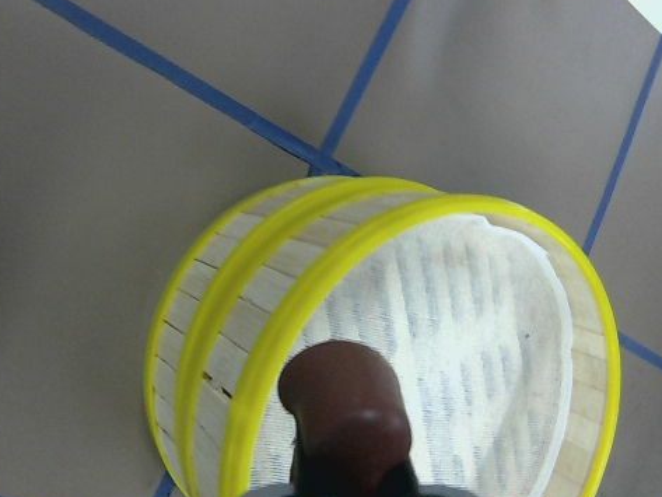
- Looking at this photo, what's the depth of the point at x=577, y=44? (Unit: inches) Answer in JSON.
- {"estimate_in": 19.2}
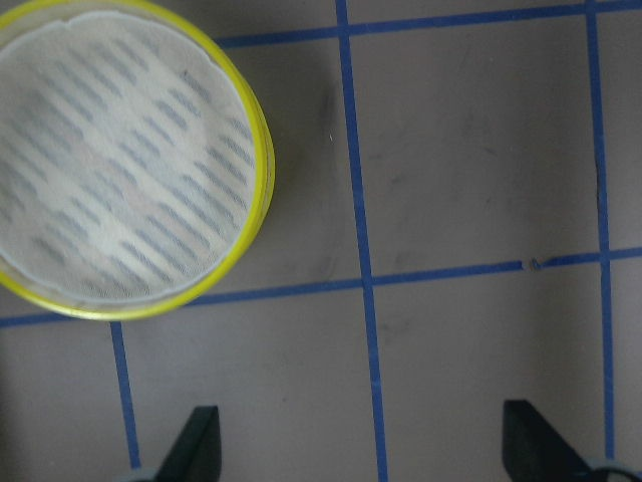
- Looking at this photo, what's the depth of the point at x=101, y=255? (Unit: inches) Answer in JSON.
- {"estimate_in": 13.8}
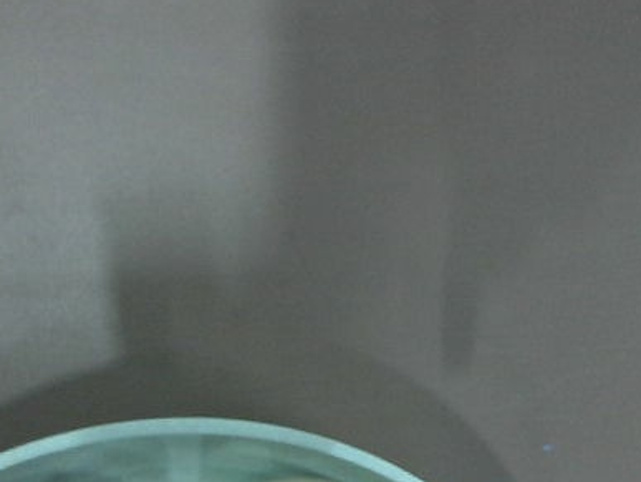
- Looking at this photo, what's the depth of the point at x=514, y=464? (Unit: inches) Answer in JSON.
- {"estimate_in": 8.1}
